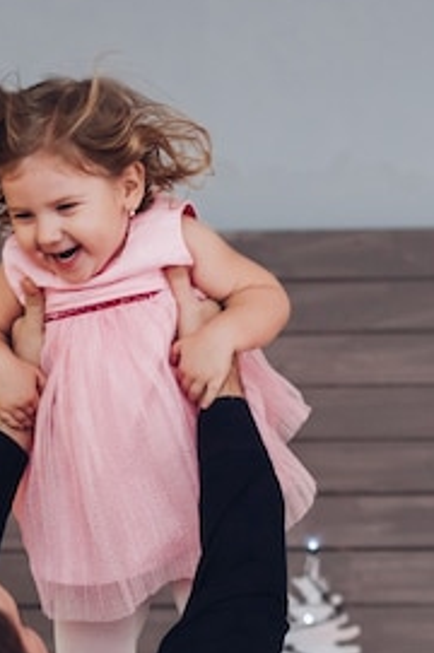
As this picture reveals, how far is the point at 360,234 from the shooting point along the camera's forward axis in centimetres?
327

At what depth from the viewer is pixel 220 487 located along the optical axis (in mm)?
1496

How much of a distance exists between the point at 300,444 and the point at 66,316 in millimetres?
1456

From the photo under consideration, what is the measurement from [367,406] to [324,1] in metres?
0.88

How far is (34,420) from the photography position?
5.71 feet

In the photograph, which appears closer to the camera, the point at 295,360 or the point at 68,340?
the point at 68,340

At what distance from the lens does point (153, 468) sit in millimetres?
1710

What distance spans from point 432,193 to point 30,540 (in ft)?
5.84

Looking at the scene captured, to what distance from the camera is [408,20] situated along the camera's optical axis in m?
3.43

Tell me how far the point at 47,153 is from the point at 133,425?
0.30m

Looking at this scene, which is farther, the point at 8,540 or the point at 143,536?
the point at 8,540

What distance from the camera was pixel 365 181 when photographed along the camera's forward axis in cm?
337

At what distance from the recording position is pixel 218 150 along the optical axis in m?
3.38

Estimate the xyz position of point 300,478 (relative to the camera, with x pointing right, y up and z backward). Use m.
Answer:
(0.10, -0.18, -1.86)

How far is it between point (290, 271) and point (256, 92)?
0.42 metres

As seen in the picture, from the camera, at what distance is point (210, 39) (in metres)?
3.43

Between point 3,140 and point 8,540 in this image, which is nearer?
point 3,140

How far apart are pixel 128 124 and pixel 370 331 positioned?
1.58m

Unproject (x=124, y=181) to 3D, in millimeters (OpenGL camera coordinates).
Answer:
(-101, 156, -1748)

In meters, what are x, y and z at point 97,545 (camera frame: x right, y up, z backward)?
(-0.13, -0.24, -1.74)

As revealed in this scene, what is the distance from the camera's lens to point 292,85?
341cm
